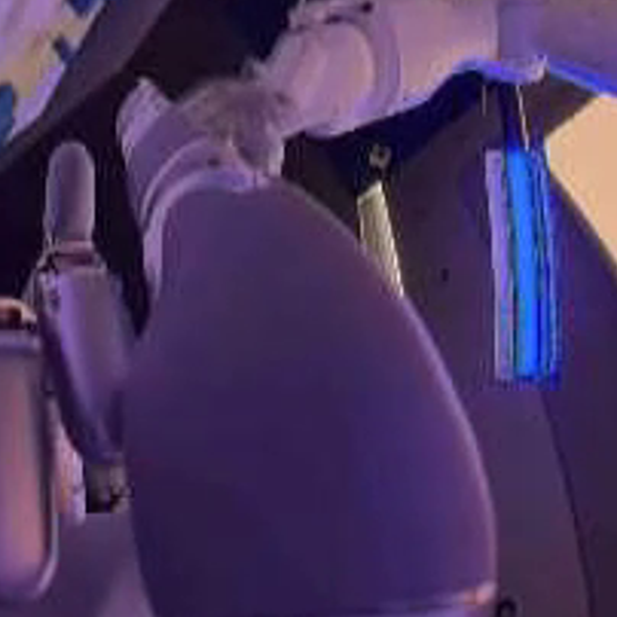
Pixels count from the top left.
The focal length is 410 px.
### is the camera less than 2 metres away from the spot at <423, 294>
True or false?
false

### Tell me by how much the spot at <416, 276> is farther from the camera than the spot at <392, 102>. No need to be exact.
2.3 metres

### Distance of the spot at <444, 212> from the lens? No need to be exact.
2.7 metres

### Report the depth value at the spot at <313, 65>. No need to be exact.
0.4 metres

### In terms of distance from the camera, does the spot at <447, 236> exceed the spot at <465, 343>? True or false?
true

### Measure the spot at <444, 212> to the spot at <447, 236>, straight line. No need to be exact.
0.2 metres

